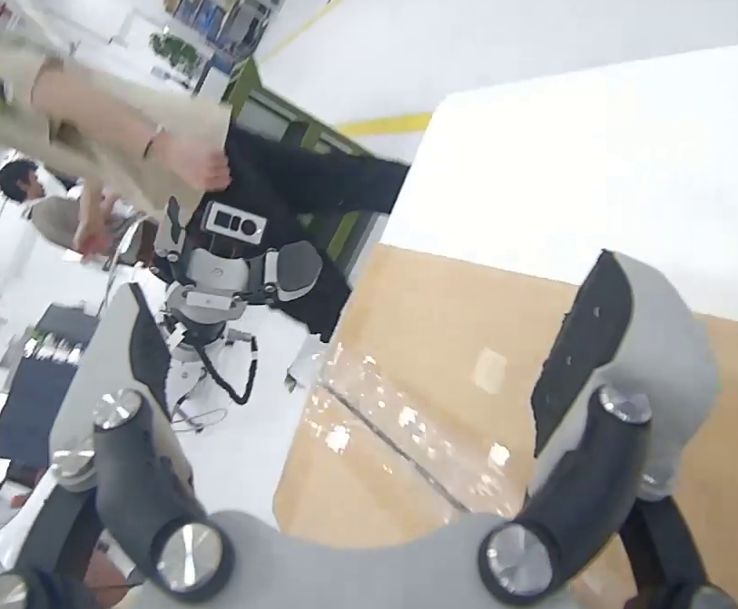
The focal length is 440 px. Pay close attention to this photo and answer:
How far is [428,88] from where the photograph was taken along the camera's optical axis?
202.0 centimetres

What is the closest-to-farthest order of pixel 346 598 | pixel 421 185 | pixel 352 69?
pixel 346 598 → pixel 421 185 → pixel 352 69

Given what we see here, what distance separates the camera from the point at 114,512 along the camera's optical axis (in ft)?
0.217

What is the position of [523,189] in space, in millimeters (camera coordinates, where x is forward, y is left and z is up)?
(443, -158, 120)

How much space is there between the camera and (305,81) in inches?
144.88

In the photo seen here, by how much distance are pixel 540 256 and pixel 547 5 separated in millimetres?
1629

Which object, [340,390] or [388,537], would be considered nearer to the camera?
[388,537]

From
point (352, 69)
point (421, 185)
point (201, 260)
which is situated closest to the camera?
point (201, 260)

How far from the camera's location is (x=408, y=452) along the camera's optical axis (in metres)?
0.263

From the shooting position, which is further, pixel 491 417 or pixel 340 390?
pixel 340 390

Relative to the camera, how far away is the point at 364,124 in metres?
2.460

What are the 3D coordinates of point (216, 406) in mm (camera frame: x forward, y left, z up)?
(2689, 946, -614)

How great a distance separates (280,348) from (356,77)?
6.060ft

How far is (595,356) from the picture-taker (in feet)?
0.254

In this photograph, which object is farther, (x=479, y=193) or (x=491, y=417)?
(x=479, y=193)

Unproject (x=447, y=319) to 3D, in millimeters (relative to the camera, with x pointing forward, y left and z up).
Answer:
(265, -44, -9)

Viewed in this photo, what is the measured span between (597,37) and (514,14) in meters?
0.525

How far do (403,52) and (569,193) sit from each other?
2.375 metres

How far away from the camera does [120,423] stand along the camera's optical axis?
7.5 cm

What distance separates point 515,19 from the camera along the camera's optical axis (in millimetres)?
1651

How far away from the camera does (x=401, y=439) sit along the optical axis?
0.891 feet

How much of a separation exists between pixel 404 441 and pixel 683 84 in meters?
0.359

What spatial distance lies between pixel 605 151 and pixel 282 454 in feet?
6.087
